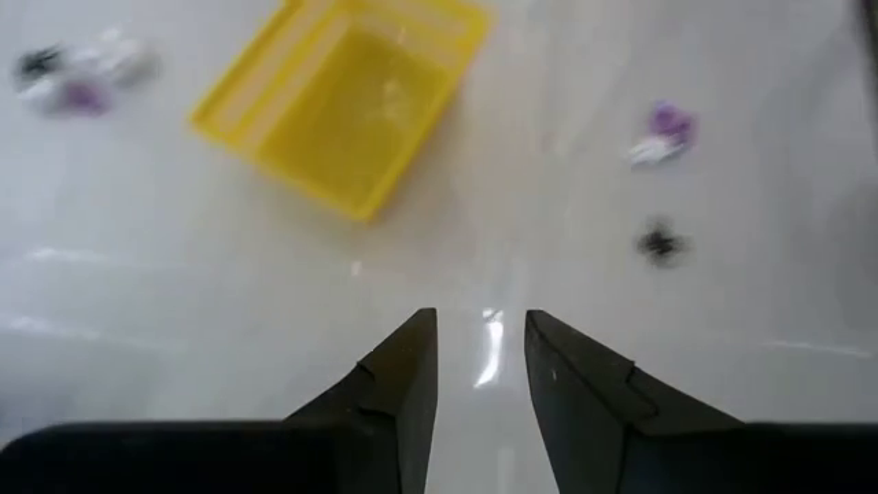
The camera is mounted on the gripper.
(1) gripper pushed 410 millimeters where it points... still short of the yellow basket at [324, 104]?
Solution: no
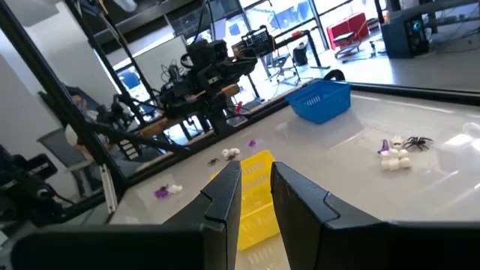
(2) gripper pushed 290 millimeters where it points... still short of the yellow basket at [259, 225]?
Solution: no
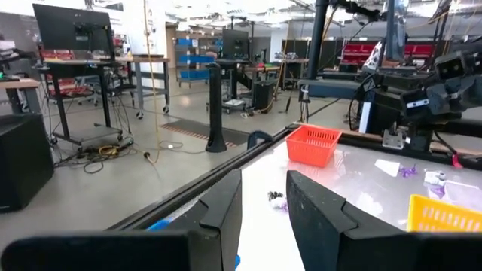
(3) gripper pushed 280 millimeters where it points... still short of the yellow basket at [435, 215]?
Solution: no
